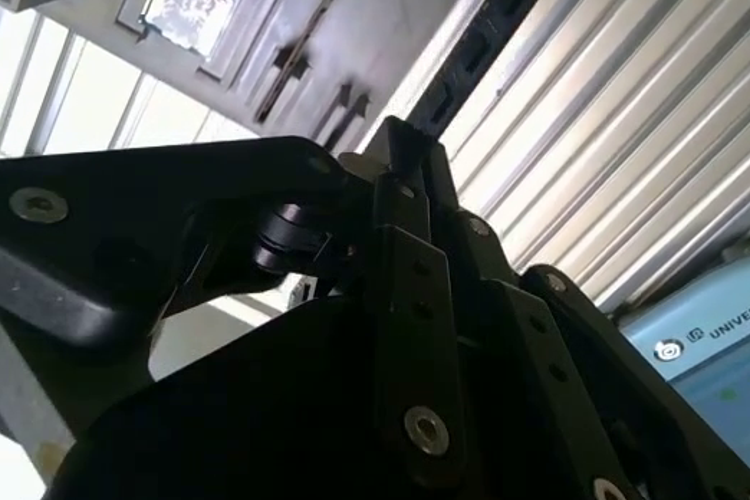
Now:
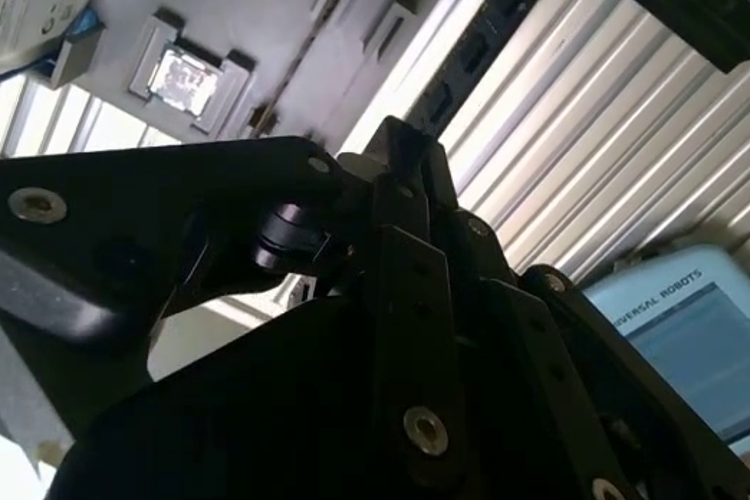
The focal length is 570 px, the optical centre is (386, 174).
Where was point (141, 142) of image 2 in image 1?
[135, 97]
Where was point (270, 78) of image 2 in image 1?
[302, 6]
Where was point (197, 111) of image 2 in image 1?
[206, 49]
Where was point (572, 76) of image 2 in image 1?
[690, 8]
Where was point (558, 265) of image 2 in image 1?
[645, 255]
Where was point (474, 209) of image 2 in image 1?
[552, 182]
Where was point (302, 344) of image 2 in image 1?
on the gripper
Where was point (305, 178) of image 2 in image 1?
on the gripper
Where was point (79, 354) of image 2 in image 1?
on the gripper
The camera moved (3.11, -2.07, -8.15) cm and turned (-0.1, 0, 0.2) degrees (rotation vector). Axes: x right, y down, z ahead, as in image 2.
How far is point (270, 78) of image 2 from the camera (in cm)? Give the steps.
In image 1: (302, 6)
Lens distortion: small
Without the rotation = (302, 6) rotated by (0.1, 0, -0.2) degrees = (301, 5)
Parallax in y = 5 - 78 = -73 px
Pixels from centre = 5 - 174 = -169 px
Depth = (focal length * move down - pixels from centre * move ahead) / parallax = (570 * (-2.07) - (-169) * (-8.15)) / (-73) = (-1179.9 - 1377.35) / (-73) = -2557.25 / (-73) = 35.0 cm
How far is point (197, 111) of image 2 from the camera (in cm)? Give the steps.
In image 1: (206, 49)
Lens distortion: small
Without the rotation = (206, 49) rotated by (0.1, 0, -0.2) degrees = (205, 49)
Parallax in y = 49 - 111 = -62 px
Pixels from centre = 49 - 174 = -125 px
Depth = (focal length * move down - pixels from centre * move ahead) / parallax = (570 * (-2.07) - (-125) * (-8.15)) / (-62) = (-1179.9 - 1018.75) / (-62) = -2198.65 / (-62) = 35.5 cm
